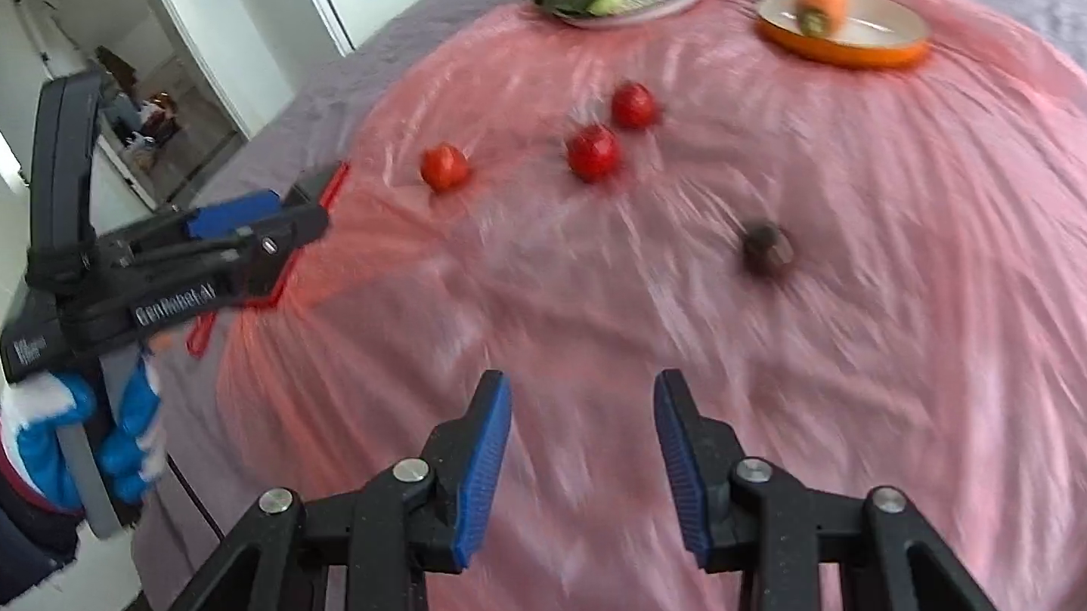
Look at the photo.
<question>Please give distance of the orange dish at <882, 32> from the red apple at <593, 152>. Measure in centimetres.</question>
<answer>30.4</answer>
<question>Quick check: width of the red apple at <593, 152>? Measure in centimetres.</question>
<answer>3.2</answer>
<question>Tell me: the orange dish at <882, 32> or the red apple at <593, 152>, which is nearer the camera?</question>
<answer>red apple</answer>
